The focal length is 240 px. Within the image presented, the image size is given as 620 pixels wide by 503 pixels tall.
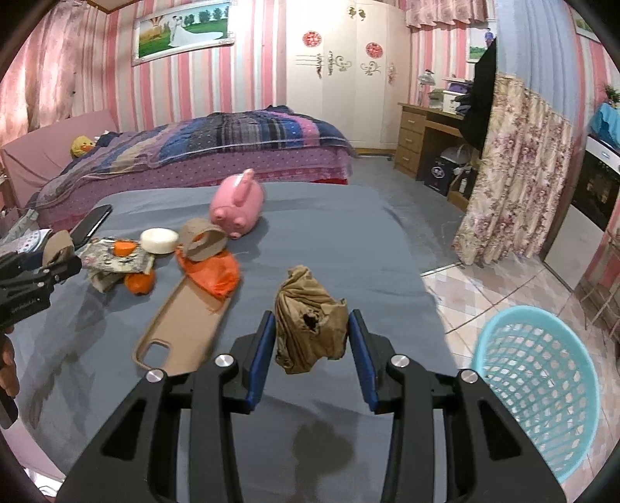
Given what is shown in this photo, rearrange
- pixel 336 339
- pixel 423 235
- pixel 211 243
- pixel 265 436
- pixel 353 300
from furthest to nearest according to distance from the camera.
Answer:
pixel 423 235 > pixel 211 243 > pixel 353 300 > pixel 265 436 > pixel 336 339

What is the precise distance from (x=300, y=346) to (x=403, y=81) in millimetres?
3268

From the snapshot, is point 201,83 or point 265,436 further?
point 201,83

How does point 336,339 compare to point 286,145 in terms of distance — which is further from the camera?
point 286,145

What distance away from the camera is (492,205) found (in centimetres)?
79.5

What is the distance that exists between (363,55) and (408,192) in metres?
1.76

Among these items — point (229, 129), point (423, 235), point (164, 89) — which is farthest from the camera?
point (164, 89)

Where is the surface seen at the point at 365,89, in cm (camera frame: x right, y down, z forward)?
(62.9, -189.3, 222.3)

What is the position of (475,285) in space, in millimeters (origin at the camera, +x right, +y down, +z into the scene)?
(794, 153, 944)

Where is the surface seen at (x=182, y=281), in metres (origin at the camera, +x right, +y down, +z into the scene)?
(-0.152, 0.033, 0.255)

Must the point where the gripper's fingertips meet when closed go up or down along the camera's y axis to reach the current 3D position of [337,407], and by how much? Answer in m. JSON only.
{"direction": "down", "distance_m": 0.082}

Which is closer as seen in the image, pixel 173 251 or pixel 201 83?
pixel 173 251

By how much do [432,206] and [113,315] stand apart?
187.1cm

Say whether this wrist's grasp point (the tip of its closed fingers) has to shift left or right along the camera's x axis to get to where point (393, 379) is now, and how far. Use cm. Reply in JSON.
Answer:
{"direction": "right", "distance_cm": 2.7}

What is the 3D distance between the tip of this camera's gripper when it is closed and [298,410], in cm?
8.7

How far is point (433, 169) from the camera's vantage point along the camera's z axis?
1.88m

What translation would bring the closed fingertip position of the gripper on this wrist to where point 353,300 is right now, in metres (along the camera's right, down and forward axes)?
(0.044, 0.012, 0.115)

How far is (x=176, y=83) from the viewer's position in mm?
2013

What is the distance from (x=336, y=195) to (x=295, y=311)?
35.5 cm

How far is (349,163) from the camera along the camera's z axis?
4.032 feet

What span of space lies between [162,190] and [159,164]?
0.68 meters

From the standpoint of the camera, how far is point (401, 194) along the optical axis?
5.837ft

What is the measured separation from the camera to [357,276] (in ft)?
0.89

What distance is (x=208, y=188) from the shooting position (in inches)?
18.59

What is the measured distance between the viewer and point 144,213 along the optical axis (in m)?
0.38

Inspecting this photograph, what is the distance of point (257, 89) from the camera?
2.42 metres

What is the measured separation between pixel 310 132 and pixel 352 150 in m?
0.25
